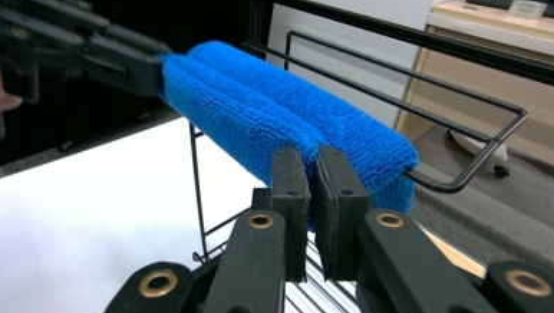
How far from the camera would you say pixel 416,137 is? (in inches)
68.4 in
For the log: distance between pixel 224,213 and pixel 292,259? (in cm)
38.5 cm
